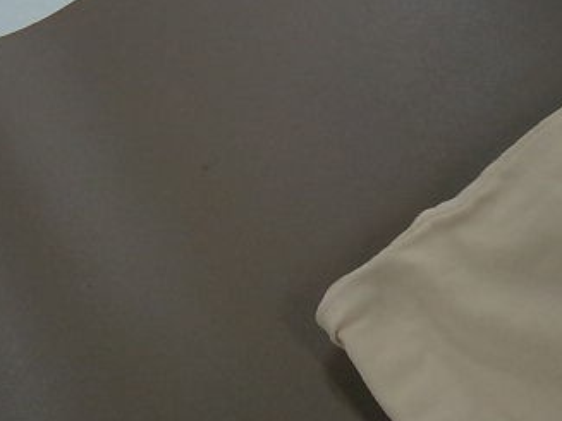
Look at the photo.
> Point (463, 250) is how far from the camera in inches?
~10.7 inches
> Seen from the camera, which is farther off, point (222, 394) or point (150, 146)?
Point (150, 146)
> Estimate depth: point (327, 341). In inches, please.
~10.7 inches
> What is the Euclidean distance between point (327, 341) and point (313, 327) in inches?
~0.3 inches
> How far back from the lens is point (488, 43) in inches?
~12.0 inches
